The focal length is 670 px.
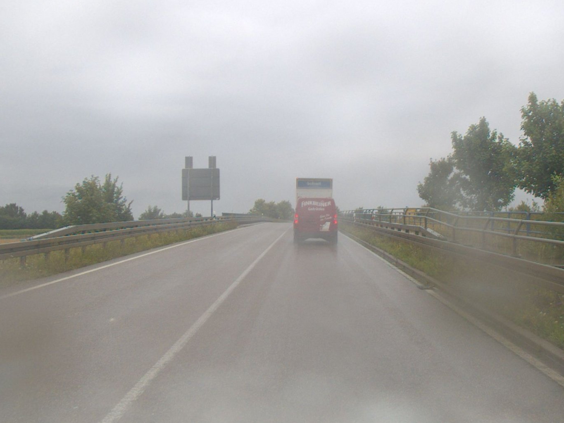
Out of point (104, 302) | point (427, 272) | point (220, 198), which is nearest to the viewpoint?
point (104, 302)

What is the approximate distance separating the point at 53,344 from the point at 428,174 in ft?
177

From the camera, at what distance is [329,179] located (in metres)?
45.9

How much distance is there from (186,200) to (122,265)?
36486mm

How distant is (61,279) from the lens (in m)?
13.8

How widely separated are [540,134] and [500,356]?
21.4 meters

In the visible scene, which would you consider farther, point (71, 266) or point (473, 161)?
point (473, 161)

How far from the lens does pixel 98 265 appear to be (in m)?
16.8

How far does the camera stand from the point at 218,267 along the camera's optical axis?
16.6 m

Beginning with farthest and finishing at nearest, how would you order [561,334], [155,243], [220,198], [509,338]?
1. [220,198]
2. [155,243]
3. [509,338]
4. [561,334]

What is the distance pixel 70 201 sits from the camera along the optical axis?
116 feet

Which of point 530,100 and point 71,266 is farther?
point 530,100

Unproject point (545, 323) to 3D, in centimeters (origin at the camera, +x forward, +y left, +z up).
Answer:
(777, -312, -126)

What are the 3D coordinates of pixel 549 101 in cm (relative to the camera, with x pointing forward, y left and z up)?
(2692, -1102, 431)

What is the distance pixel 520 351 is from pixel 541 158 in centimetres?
2066

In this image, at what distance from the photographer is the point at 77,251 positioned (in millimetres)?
18947

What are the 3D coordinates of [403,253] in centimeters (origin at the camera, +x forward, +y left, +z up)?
(1906, -351, -115)

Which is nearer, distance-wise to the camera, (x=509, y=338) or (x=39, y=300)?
(x=509, y=338)

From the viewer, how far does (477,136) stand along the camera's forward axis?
124 ft

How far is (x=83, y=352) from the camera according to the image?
23.0 ft

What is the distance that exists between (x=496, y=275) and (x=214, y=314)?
5298 millimetres

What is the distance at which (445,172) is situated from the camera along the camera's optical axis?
191ft

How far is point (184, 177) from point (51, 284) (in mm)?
40990
